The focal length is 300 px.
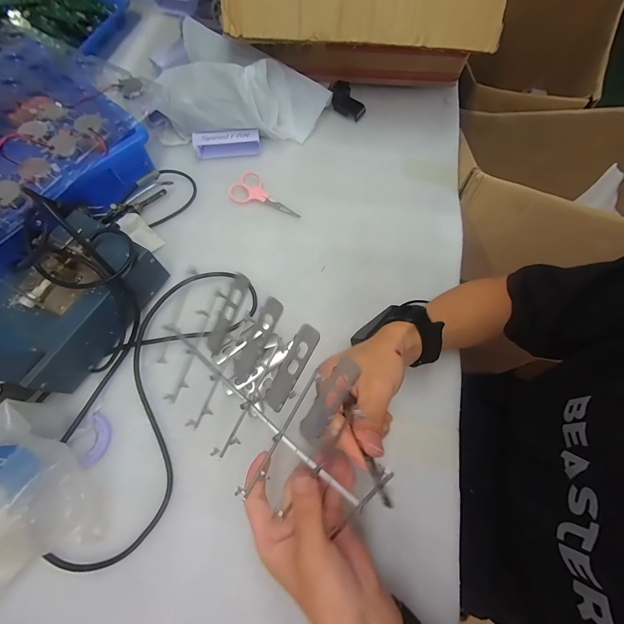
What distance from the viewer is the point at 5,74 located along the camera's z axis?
41.1cm

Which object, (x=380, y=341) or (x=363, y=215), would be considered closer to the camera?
(x=380, y=341)

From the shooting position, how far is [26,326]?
0.312 m

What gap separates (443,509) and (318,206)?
40.8 cm

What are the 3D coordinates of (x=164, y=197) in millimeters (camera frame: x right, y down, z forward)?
(-218, -170, 445)

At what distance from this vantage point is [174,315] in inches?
14.91

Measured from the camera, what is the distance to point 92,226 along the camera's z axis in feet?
1.158

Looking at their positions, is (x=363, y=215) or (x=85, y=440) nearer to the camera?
(x=85, y=440)

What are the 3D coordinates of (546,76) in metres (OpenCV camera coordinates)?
(0.703, -0.705, 0.896)

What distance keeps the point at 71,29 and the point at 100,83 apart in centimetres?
24.4

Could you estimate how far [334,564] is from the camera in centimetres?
21.5

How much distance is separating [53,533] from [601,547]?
47.1cm

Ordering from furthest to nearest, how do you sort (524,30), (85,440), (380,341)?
(524,30)
(85,440)
(380,341)

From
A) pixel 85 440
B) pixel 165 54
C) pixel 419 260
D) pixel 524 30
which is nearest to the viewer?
pixel 85 440

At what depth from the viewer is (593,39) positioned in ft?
2.577

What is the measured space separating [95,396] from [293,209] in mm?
348

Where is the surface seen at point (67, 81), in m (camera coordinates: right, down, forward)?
(-0.339, -0.321, 0.415)

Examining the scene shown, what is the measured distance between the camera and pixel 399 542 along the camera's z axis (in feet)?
1.023

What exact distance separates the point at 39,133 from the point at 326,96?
40.0cm

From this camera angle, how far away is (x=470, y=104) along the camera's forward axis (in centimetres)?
59.7

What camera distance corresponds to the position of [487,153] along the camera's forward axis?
0.674 m

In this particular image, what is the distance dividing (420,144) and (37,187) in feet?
1.775

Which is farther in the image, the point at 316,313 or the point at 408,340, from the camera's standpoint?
the point at 316,313
